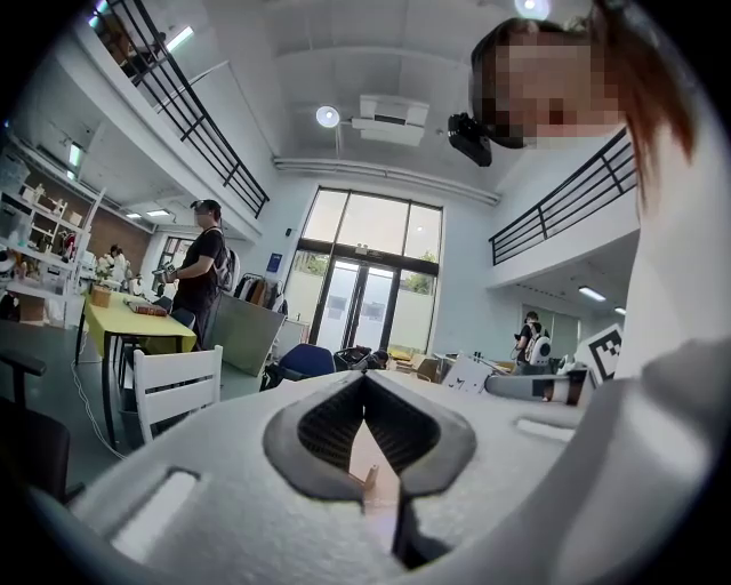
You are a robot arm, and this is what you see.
Input: distance camera the spot at pixel 361,341
Use m. Number only.
Output: 3.74
Input: What's the depth to the spot at pixel 348,273? Use m. Number only.
Output: 4.05
Input: In the actual world, the spot at pixel 378,205 is how far from the spot at pixel 351,200? Use m. Number only.
Output: 0.77
Input: Is the spot at pixel 378,205 less than 8 metres away from where the picture was taken?
Output: Yes.
Input: How far away does the spot at pixel 259,209 sit from the point where this was shot? Use m. Number only.
Output: 3.92
Input: What depth would a depth sensor at the camera report for the spot at pixel 351,200? Use m. Number only.
Output: 4.48
